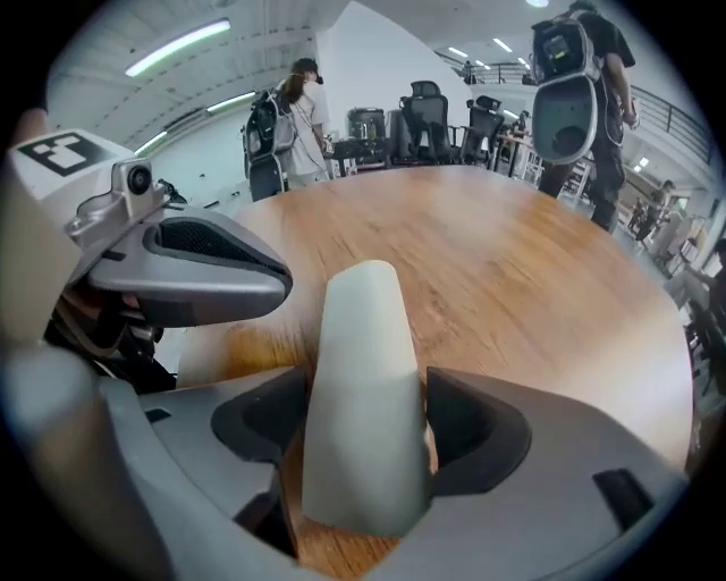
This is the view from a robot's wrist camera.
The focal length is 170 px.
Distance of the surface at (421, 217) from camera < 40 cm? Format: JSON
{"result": true}
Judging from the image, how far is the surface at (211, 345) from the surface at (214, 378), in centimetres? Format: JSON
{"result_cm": 3.8}
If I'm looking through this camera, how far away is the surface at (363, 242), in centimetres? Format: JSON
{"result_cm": 21.9}
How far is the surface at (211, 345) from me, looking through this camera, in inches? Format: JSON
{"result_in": 5.2}
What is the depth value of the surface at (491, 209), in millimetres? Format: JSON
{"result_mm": 280}
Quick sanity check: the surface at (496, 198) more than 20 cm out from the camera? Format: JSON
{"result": true}
